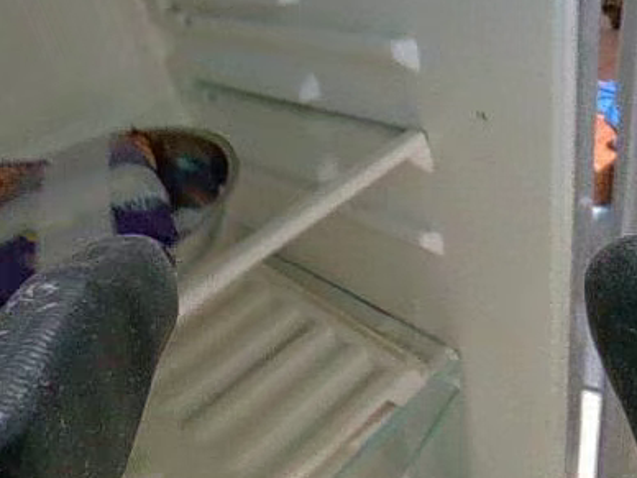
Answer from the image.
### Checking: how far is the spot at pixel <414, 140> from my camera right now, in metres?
It's 0.373 metres away.

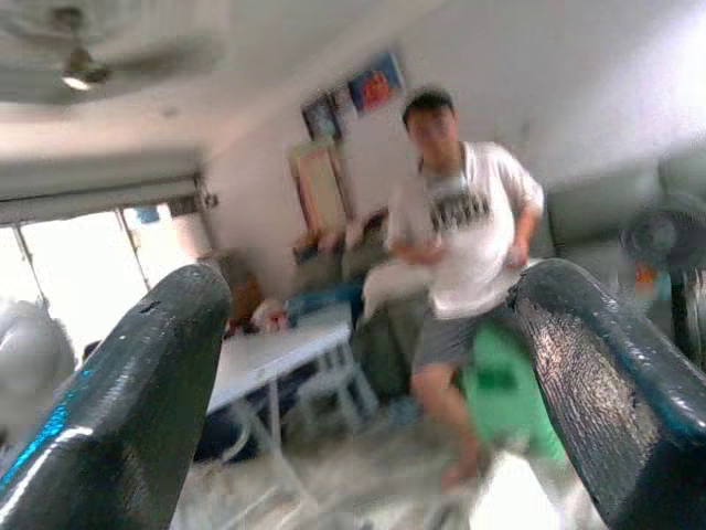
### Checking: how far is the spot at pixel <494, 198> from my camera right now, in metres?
It's 1.297 metres away.

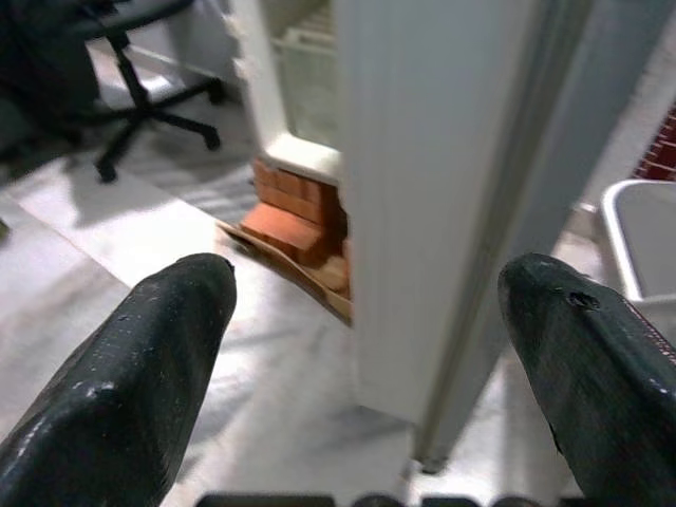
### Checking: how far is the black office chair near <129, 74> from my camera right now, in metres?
It's 1.310 metres away.

